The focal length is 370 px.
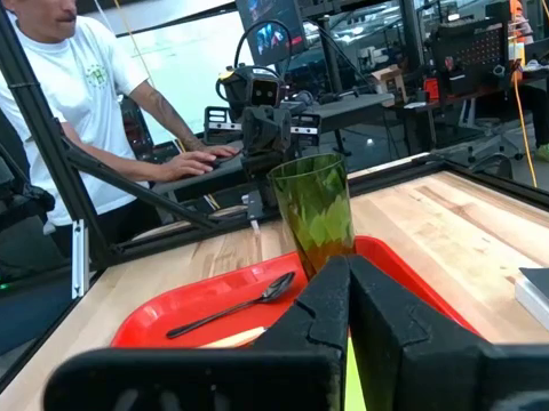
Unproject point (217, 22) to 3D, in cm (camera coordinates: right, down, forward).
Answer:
(-51.8, -171.2, 352.6)

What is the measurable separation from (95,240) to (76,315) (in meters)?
0.201

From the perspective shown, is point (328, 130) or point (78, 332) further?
point (328, 130)

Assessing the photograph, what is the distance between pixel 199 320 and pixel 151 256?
1.178 ft

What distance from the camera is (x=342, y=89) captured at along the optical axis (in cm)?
154.8

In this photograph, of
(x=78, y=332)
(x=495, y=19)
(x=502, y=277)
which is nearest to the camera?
(x=502, y=277)

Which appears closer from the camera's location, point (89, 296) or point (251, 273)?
point (251, 273)

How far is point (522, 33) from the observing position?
2.499 metres

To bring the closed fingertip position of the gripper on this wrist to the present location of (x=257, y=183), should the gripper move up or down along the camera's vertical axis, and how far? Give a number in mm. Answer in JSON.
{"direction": "up", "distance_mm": 64}

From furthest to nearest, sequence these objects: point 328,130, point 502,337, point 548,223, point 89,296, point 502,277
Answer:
point 328,130 > point 89,296 > point 548,223 > point 502,277 > point 502,337

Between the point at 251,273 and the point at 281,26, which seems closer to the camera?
the point at 251,273

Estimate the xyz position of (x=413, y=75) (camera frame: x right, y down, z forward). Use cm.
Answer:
(114.2, -106.7, 293.5)

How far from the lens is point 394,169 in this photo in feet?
2.794

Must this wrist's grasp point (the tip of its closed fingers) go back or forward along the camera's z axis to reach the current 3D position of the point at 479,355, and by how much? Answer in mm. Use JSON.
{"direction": "back", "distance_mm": 72}

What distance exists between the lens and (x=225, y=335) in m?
0.446

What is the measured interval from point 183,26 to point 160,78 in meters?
0.523

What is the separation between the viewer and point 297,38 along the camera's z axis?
117.6cm

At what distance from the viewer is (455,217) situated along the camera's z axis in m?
0.553

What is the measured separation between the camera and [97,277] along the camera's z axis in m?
0.774

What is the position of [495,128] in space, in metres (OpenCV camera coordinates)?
(2.222, -0.778, 3.494)

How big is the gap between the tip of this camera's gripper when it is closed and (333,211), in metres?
0.312

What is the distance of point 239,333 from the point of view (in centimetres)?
43.8

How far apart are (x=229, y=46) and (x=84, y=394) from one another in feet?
12.670

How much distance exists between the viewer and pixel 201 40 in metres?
3.573

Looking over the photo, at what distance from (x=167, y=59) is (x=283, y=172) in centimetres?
359.8

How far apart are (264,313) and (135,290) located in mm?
299

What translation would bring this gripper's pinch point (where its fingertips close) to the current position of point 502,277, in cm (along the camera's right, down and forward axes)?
(22.9, 6.2, 27.6)
